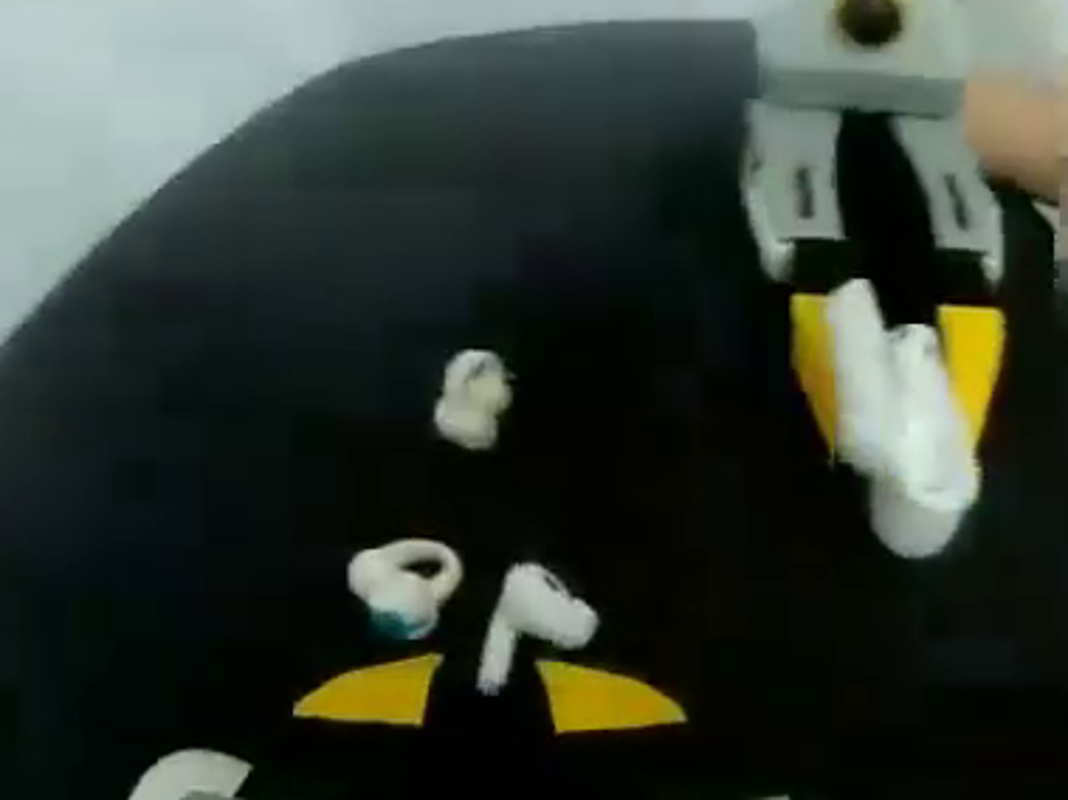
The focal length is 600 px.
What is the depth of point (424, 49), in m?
0.629
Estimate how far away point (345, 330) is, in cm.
23.9
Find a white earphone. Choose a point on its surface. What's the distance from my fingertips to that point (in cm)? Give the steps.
Where the fingertips would meet: pixel (479, 615), depth ≈ 12.4 cm
White earphone: pixel (401, 595), depth ≈ 13.3 cm
Ahead = object depth − fingertip depth = 13.3 − 12.4 = 0.9 cm
Right of the fingertips ≈ -1.9 cm
Down from the fingertips ≈ -0.1 cm
Straight-line distance = √(ahead² + right² + down²) = √(0.9² + (-1.9)² + (-0.1)²) = 2.1 cm
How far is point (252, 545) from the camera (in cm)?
17.0
